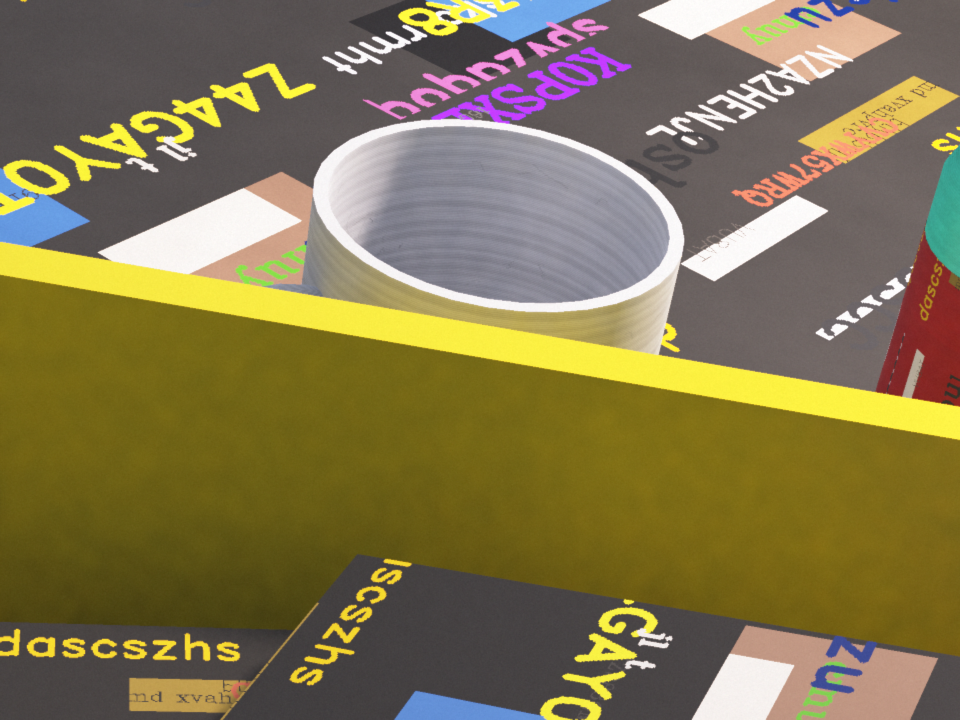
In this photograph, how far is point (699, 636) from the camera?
0.350m

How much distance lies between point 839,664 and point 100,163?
1.266 ft

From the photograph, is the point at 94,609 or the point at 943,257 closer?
the point at 94,609

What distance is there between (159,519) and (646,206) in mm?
135

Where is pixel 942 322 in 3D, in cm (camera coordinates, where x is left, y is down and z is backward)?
(-10.5, -0.9, -50.7)

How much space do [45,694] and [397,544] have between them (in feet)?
0.254

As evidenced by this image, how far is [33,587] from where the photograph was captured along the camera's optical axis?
42.9cm

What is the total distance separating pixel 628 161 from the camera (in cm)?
72.2

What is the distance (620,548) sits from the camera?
0.413 metres

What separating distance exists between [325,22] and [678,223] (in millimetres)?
324

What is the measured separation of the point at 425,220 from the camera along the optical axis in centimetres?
51.1

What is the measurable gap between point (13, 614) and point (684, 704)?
0.156 metres

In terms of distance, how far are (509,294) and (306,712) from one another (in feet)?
0.635

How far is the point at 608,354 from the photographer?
1.310ft

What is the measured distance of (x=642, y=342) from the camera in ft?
1.514

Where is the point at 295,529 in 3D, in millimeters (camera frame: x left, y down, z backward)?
(34, 32, -416)

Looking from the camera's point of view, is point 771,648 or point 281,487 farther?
point 281,487

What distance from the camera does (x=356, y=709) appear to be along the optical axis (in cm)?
34.6

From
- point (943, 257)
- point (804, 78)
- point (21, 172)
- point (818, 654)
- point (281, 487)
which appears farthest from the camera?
point (804, 78)

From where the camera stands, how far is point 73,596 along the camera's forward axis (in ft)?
1.410

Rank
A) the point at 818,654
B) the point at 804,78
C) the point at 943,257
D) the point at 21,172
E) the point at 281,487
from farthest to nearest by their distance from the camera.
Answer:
the point at 804,78, the point at 21,172, the point at 943,257, the point at 281,487, the point at 818,654

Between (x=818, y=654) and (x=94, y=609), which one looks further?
(x=94, y=609)

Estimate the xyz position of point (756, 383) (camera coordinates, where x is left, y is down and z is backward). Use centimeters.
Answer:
(-4.9, 0.4, -39.9)
